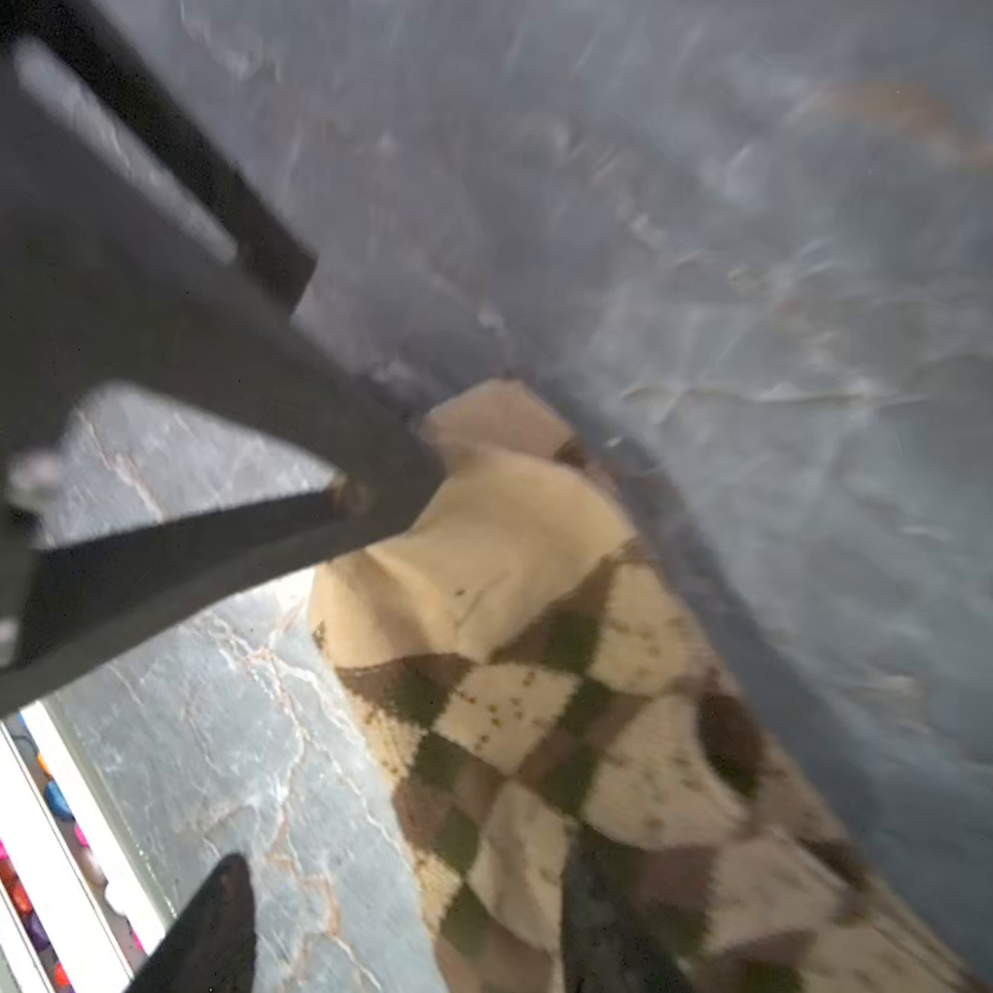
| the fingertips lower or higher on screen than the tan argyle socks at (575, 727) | lower |
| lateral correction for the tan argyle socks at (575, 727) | right |
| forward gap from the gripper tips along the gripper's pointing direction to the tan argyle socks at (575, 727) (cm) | 4 |
